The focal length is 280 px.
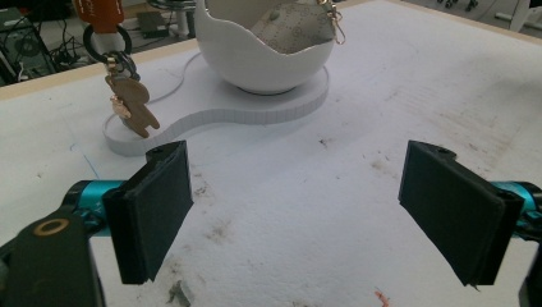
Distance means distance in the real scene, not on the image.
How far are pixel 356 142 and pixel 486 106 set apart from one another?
18.6 cm

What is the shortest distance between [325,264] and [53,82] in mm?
361

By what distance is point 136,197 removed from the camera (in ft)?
0.221

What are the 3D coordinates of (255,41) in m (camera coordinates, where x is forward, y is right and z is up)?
(0.221, -0.013, 0.089)

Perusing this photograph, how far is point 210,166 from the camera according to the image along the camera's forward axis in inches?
9.02

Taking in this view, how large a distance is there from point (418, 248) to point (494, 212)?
0.138 m

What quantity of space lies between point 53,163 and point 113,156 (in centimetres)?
4.6

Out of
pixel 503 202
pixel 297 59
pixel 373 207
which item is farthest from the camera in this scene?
pixel 297 59

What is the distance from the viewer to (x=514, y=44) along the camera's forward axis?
0.476 m

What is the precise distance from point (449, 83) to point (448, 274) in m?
0.276

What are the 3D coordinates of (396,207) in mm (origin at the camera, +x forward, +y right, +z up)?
(209, 95, -41)

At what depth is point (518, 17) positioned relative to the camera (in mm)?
2199

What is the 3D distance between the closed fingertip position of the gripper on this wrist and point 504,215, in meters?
0.067

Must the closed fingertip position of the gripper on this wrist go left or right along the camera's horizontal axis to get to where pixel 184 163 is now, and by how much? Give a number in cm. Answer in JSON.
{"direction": "left", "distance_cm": 4.1}

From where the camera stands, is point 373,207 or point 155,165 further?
point 373,207

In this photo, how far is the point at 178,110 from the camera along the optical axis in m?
0.260

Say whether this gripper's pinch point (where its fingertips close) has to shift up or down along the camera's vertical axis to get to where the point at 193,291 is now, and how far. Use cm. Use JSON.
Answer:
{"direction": "down", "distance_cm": 7.2}

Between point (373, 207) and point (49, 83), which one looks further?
point (49, 83)

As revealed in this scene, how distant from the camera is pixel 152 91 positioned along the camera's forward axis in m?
0.288

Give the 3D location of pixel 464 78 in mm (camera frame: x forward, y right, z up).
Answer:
(370, 260, 101)

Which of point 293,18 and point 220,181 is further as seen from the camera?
point 293,18

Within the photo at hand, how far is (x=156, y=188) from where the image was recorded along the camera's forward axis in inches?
3.06

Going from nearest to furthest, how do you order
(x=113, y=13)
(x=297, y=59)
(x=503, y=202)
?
(x=503, y=202) < (x=113, y=13) < (x=297, y=59)

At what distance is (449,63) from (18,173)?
516 mm

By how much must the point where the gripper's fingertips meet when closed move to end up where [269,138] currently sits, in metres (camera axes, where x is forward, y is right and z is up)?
(0.145, -0.012, 0.021)

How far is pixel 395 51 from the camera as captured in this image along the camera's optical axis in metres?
0.423

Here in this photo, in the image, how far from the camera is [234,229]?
0.618 feet
